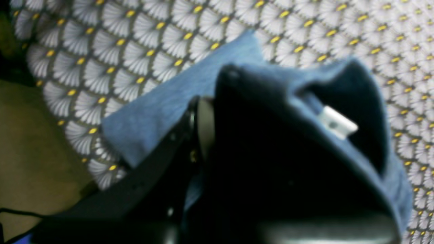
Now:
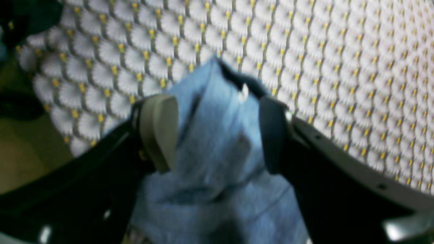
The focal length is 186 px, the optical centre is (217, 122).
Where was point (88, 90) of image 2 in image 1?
[88, 65]
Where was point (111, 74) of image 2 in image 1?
[116, 50]
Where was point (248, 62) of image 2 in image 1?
[284, 46]
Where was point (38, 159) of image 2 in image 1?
[46, 127]
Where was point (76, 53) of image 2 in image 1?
[75, 16]
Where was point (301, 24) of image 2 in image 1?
out of view
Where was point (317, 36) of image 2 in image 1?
[374, 19]
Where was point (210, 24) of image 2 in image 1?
out of view
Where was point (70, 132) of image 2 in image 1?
[64, 113]
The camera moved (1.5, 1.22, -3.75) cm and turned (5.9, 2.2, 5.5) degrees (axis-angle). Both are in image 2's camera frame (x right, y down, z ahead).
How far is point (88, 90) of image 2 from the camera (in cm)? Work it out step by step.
Same point in image 1: (88, 65)
Lens distortion: small
Without the rotation = (88, 65) rotated by (-5.9, -2.2, -5.5) degrees = (76, 97)
Shift in x = 76 − 88 = -12 px
Pixels from centre = 76 − 217 = -141 px
Depth = (focal length × move right − pixels from centre × move ahead) / shift = (186 × 1.5 − (-141) × (-3.75)) / (-12) = (279 − 528.75) / (-12) = -249.75 / (-12) = 20.8 cm
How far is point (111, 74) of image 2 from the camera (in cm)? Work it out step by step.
Same point in image 1: (116, 50)
Lens distortion: small
Without the rotation = (116, 50) rotated by (-5.9, -2.2, -5.5) degrees = (104, 80)
Shift in x = 104 − 111 = -7 px, too small to triangulate
Estimated depth ≈ 21.1 cm
